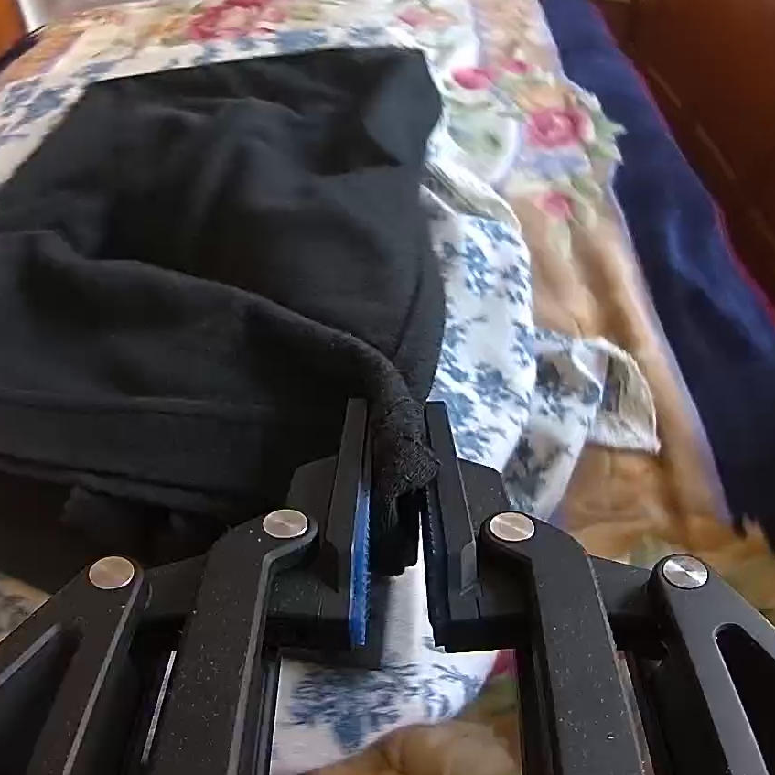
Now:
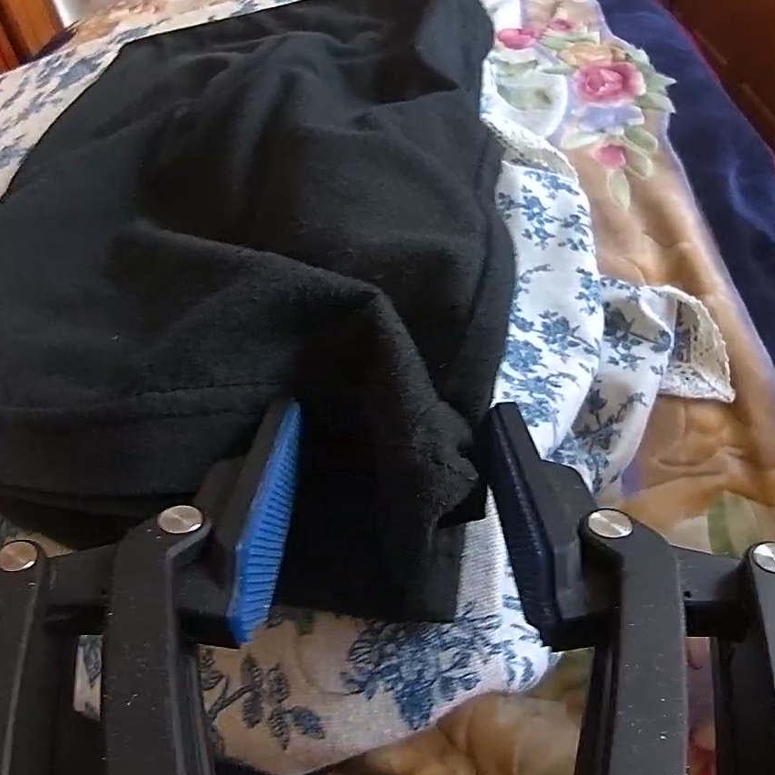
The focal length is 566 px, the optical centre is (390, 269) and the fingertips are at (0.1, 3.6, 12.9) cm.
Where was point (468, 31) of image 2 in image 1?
[416, 108]
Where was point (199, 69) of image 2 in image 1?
[162, 126]
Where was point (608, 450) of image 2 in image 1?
[533, 497]
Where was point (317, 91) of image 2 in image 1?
[273, 164]
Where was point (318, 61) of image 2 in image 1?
[275, 132]
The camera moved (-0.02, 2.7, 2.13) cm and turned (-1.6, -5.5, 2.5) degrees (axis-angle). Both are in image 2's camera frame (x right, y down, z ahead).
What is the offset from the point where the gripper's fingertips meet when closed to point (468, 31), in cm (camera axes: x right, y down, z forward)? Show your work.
Same point in image 1: (416, 108)
Lens distortion: too large to triangulate
Depth by eye: about 26.5 cm
Right of the camera: about 3.9 cm
Down from the camera: about -12.0 cm
From the fingertips = (right, down, depth) - fingertips = (3.9, -12.0, 26.5) - (0.1, 3.6, 12.9) = (3.8, -15.6, 13.6) cm
If I closed now, would that point be between the fingertips? no
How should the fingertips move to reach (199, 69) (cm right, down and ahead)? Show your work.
Same point in image 1: (162, 126)
Lens distortion: too large to triangulate
Depth by eye: about 28.0 cm
Right of the camera: about -10.3 cm
Down from the camera: about -10.8 cm
From the fingertips = (right, down, depth) - fingertips = (-10.3, -10.8, 28.0) - (0.1, 3.6, 12.9) = (-10.4, -14.4, 15.1) cm
If I closed now, would that point be between the fingertips? no
